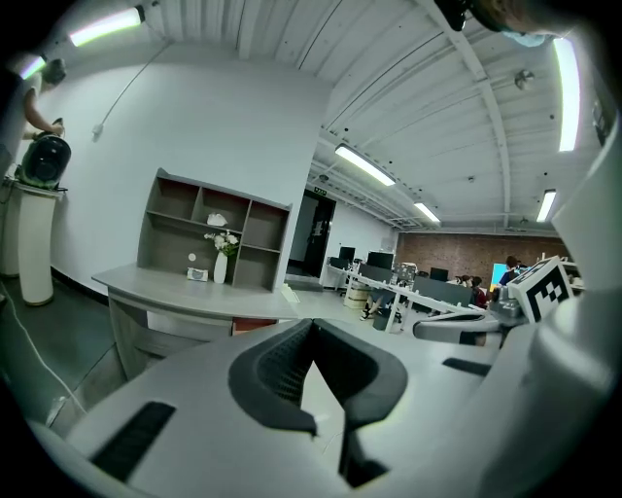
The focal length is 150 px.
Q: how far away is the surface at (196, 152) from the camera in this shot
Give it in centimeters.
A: Approximately 57.4 centimeters.
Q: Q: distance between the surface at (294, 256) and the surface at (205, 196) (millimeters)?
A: Approximately 3038 millimeters.
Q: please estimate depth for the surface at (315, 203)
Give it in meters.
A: Approximately 3.691 meters.
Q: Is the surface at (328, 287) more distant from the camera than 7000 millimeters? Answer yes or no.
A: No.
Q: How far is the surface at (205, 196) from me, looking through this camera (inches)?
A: Approximately 24.3 inches.
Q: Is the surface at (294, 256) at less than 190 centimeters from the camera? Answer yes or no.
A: No.
